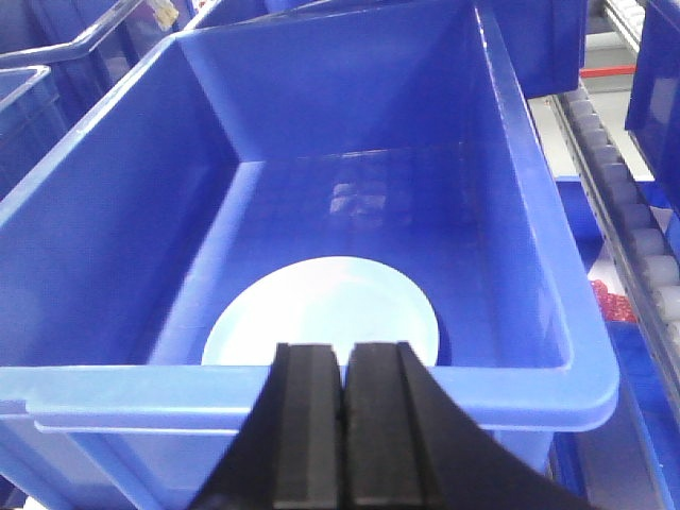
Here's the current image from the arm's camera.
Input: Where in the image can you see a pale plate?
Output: (319, 313)
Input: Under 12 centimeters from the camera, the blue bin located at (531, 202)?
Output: No
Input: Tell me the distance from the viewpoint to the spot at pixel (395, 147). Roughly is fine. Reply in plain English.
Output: The distance between the lens and the spot at pixel (395, 147) is 64 centimeters.
